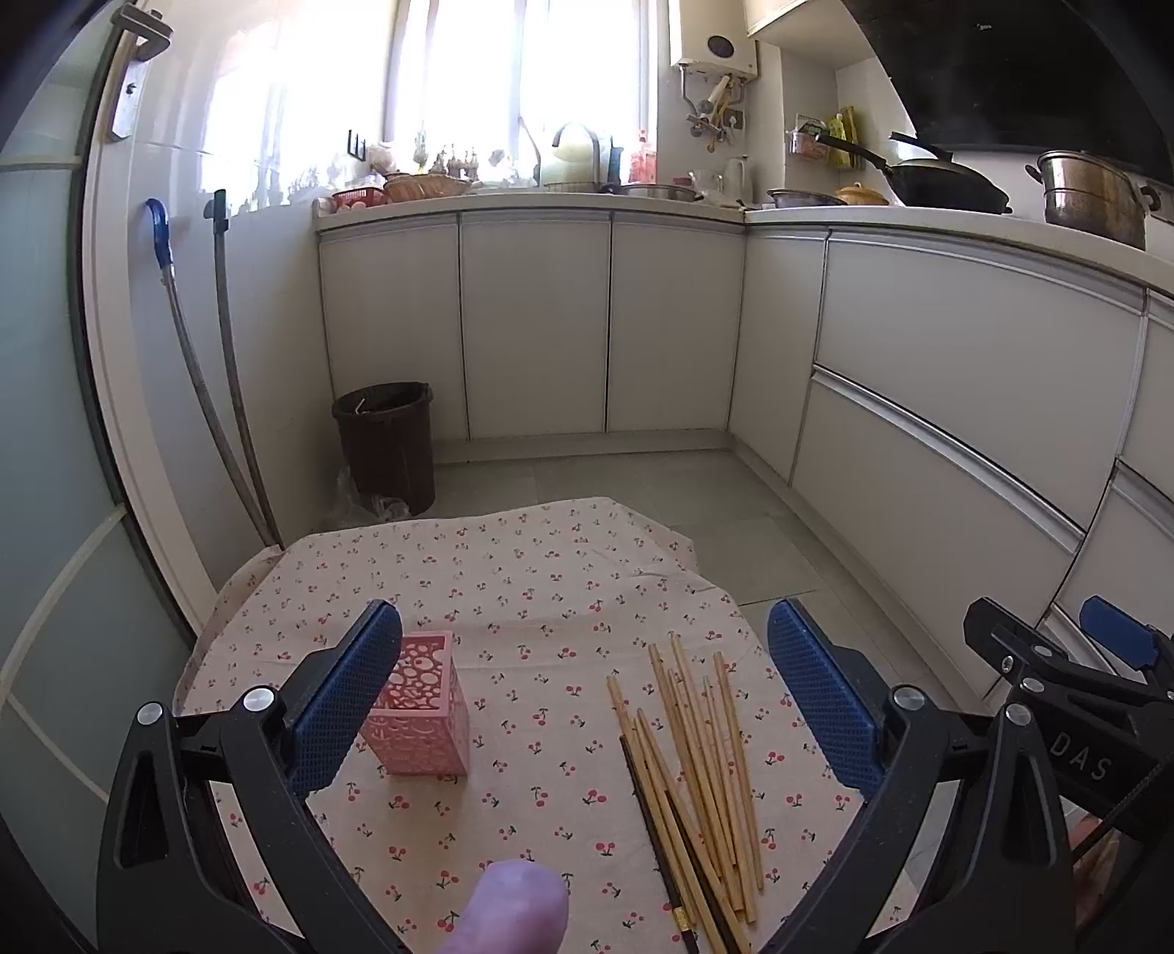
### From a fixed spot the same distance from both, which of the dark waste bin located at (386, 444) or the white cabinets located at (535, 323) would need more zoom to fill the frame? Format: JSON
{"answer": "the dark waste bin"}

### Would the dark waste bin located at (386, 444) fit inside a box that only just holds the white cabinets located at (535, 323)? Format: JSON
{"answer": "yes"}

